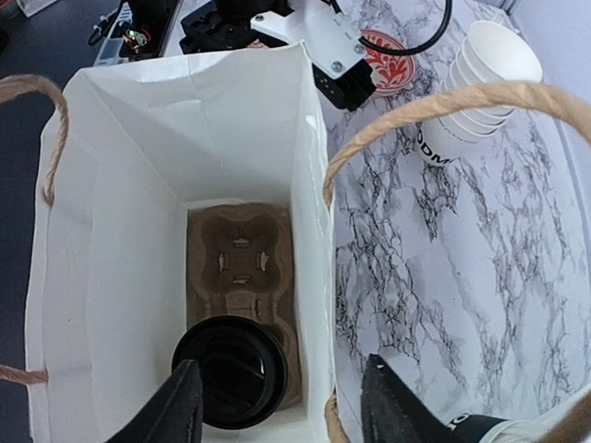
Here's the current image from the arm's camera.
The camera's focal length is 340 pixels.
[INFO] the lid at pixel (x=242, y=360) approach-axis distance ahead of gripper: 3.6 inches.
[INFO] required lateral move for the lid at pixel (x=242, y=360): Left.
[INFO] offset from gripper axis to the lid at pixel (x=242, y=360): 1.1 inches left, 4.3 inches down.
